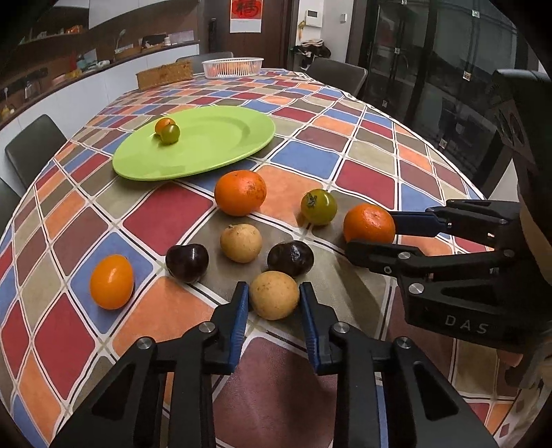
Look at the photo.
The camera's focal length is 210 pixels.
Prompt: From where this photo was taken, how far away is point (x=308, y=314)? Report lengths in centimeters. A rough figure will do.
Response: 9 cm

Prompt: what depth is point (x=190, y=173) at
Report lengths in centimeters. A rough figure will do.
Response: 17 cm

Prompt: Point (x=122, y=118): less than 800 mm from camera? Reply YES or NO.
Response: YES

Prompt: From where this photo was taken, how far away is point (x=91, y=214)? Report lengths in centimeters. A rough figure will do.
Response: 16 cm

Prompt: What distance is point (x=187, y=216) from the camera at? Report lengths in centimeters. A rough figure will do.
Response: 17 cm

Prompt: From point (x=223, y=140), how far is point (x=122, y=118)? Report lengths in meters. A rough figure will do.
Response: 0.38 m

